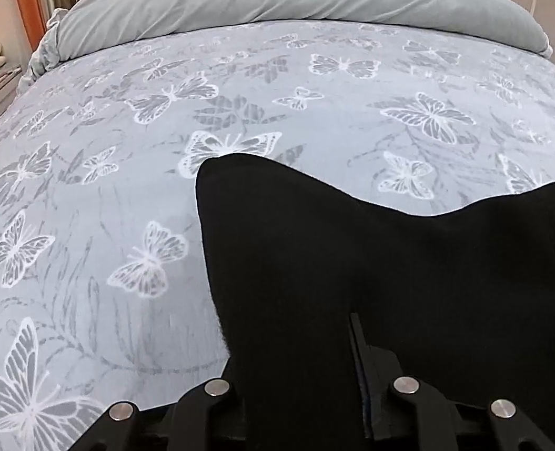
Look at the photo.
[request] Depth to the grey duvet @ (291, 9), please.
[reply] ~76.9cm.
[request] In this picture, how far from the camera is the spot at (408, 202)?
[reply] ~28.7cm.
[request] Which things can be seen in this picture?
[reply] A bed, a patterned cover, a black gripper with metal fasteners
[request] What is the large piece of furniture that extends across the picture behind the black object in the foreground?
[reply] A bed
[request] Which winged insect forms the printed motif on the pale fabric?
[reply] Butterfly
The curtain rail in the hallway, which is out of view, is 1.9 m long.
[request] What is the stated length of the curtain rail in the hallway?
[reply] The curtain rail in the hallway is 1.9 m long.
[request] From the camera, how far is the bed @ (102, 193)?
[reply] ~33.1cm.
